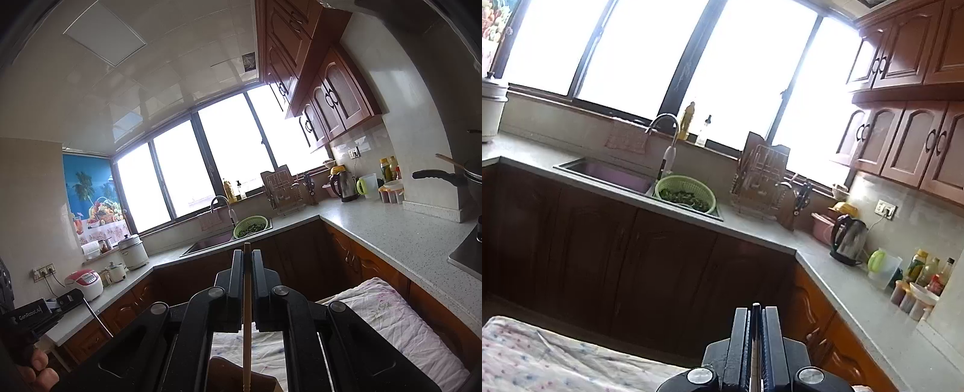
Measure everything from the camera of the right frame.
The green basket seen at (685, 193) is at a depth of 5.2 feet.
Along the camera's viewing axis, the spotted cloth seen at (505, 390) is 0.9 feet out.
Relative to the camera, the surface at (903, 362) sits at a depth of 2.0 feet.
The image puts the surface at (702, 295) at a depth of 4.5 feet.
